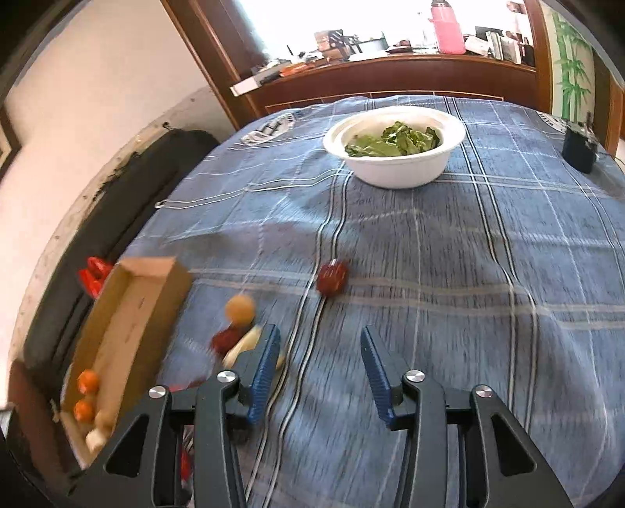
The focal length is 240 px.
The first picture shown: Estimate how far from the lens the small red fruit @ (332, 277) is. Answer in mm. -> 177 millimetres.
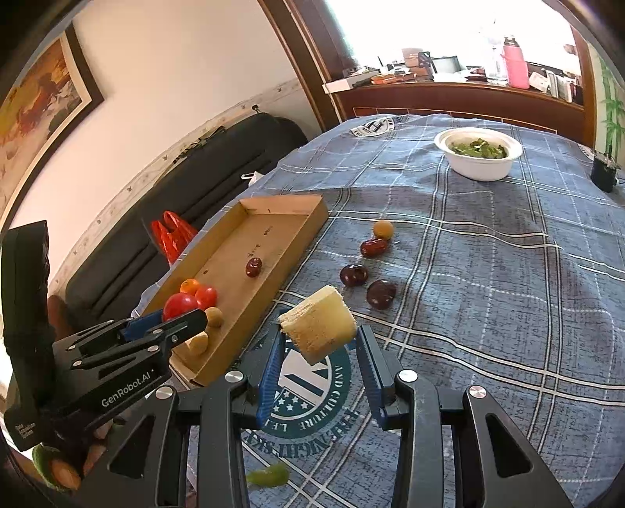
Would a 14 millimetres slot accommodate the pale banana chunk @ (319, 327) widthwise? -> No.
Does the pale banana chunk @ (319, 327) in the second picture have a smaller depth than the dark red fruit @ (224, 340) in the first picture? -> Yes.
